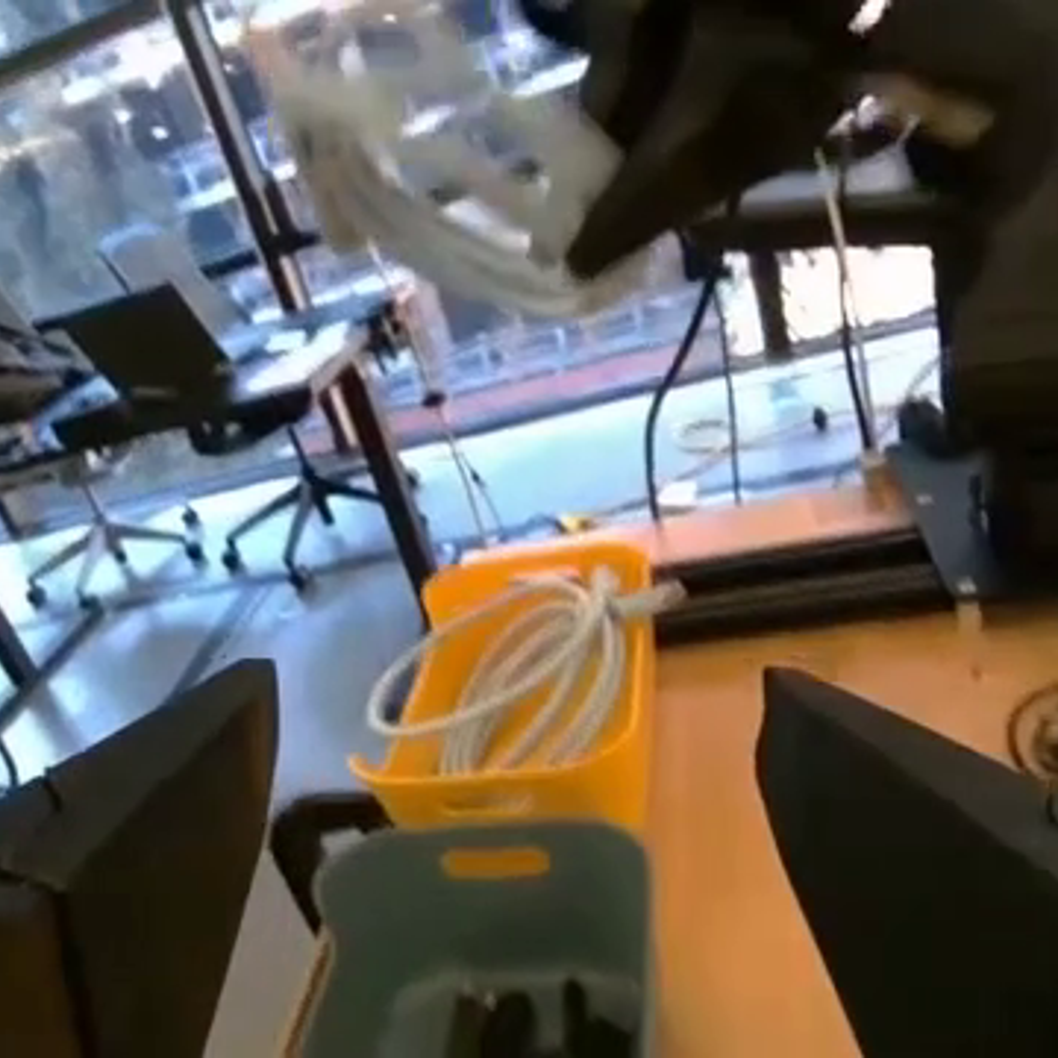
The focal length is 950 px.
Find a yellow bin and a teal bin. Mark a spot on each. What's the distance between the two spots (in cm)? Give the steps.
Yellow bin: pixel (595, 789), depth: about 42.9 cm
Teal bin: pixel (483, 909), depth: about 41.6 cm
Offset in the image plane: about 7.1 cm
Depth offset = 42.9 - 41.6 = 1.3 cm
Straight-line distance = sqrt(offset in the image plane^2 + depth offset^2) = sqrt(7.1^2 + 1.3^2) = 7.2 cm
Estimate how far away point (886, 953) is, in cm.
8.0
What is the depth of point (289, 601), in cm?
281.1
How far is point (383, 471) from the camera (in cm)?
223.8
